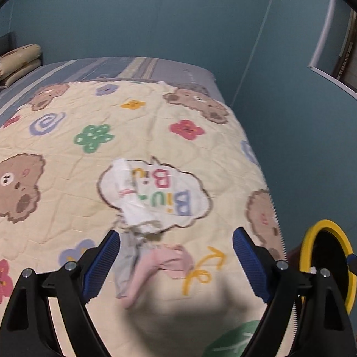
The grey scrap at (126, 264) appears at a camera distance of 202mm.
The distance between the lens and the pink scrap at (160, 264) is 203mm.
The distance from the camera to the bear-print quilt at (39, 143) is 305mm.
